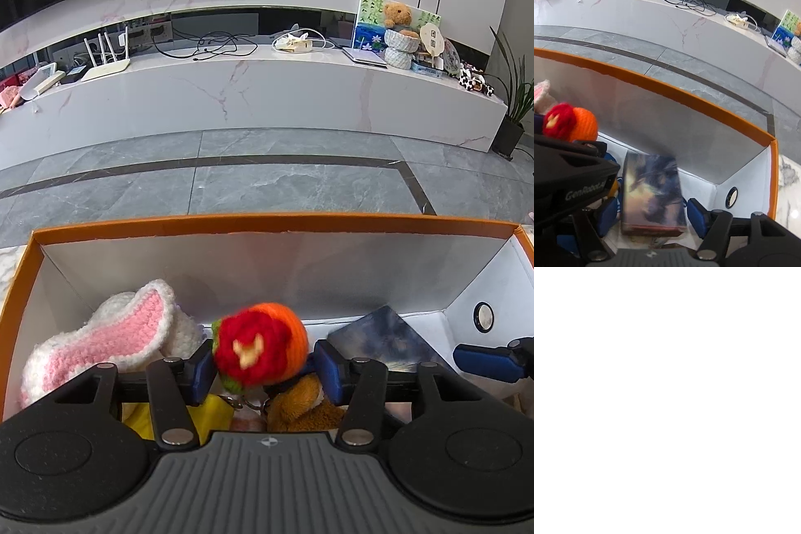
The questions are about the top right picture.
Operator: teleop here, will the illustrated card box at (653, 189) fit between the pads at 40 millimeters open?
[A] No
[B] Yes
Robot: A
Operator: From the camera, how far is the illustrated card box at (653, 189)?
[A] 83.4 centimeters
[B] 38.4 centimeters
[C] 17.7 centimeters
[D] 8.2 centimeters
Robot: C
